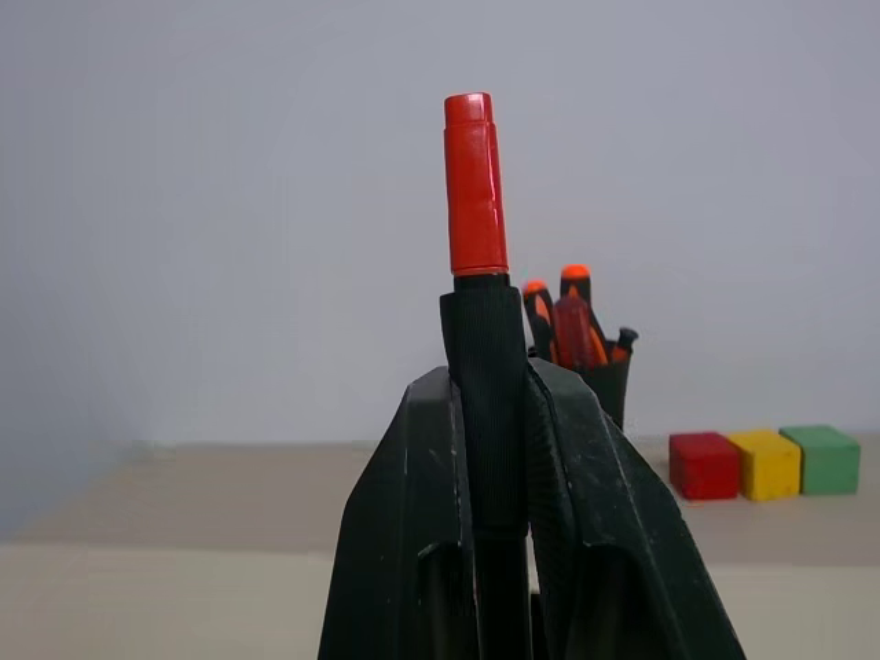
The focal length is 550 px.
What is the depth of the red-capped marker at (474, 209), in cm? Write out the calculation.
Real size ≈ 3.4 cm
Edges: (465, 93), (480, 274)
Apparent size = √((480 - 465)² + (274 - 93)²) = 182 px
Distance from the camera = focal length × real size / apparent size = 550 × 3.4 / 182 = 10.3 cm
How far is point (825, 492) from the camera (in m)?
0.41
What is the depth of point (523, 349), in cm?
9.3
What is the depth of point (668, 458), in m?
0.45
